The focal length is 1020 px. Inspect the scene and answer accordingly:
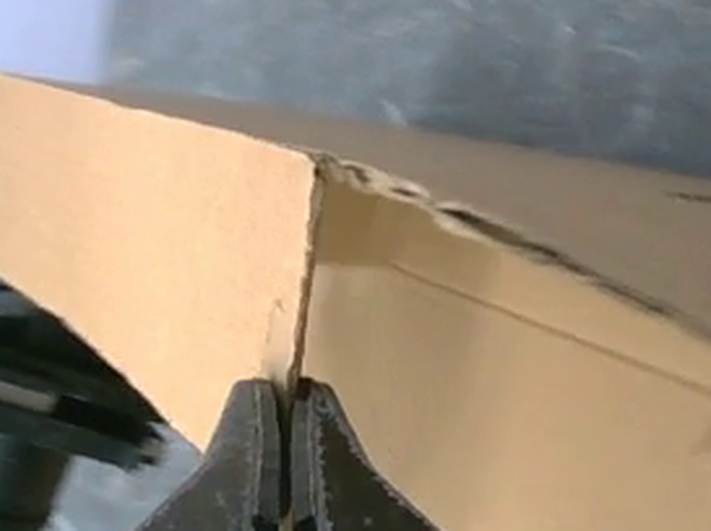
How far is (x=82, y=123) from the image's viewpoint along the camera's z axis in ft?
0.79

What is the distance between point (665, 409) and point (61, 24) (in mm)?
607

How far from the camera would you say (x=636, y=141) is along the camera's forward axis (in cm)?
34.7

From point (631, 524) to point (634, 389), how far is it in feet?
0.14

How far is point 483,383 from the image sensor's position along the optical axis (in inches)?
15.21

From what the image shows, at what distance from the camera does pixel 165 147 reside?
0.20 metres

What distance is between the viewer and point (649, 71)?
0.35 meters

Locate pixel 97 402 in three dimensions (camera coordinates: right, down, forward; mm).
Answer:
(-94, 50, 365)

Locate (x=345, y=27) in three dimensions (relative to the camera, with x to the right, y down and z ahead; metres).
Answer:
(-0.005, -0.113, 0.486)

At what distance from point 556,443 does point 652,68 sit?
5.15 inches

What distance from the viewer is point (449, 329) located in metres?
0.40

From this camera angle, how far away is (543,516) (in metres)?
0.36

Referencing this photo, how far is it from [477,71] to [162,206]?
9.46 inches

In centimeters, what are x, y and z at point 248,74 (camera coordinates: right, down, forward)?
(-5.8, -10.4, 55.2)

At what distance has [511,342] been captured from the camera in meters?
0.38

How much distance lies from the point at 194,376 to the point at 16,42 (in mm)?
654

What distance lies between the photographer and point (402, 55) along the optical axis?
45.0cm
